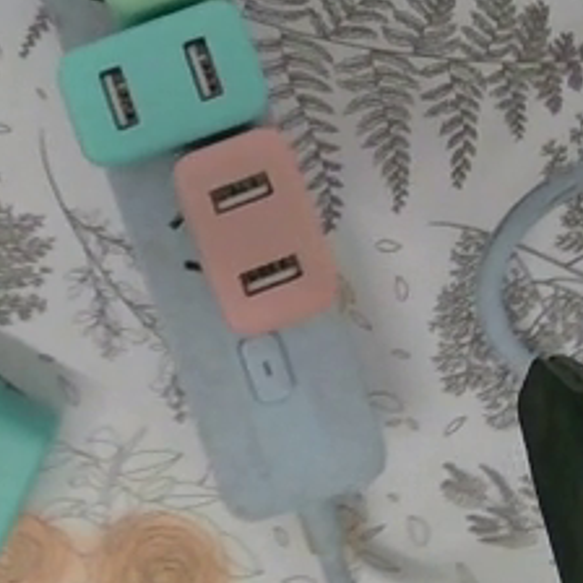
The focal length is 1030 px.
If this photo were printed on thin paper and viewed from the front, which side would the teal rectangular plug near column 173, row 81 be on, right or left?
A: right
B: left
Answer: B
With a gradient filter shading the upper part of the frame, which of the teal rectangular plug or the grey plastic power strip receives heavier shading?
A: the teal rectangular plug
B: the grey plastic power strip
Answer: A
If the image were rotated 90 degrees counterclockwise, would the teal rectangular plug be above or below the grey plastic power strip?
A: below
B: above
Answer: A
